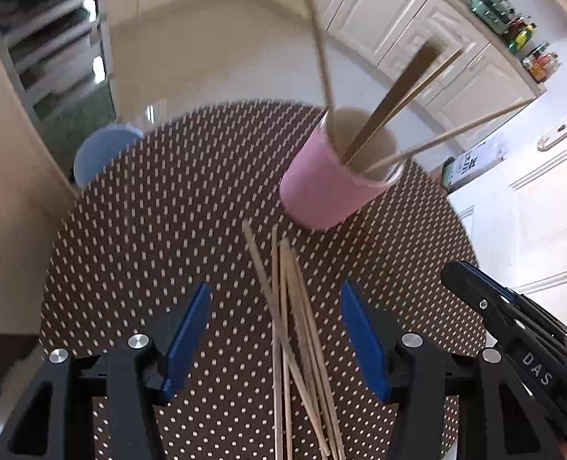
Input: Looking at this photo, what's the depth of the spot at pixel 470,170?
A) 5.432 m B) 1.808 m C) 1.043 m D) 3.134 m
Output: C) 1.043 m
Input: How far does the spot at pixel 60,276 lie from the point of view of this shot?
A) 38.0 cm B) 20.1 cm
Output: B) 20.1 cm
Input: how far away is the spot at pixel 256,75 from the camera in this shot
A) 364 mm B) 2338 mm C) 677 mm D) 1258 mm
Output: D) 1258 mm
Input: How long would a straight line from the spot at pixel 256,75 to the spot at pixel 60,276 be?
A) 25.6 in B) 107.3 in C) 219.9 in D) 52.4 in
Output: D) 52.4 in
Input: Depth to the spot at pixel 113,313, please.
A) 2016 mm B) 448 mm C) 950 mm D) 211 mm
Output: D) 211 mm
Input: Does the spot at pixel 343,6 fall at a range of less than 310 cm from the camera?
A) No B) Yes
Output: B) Yes
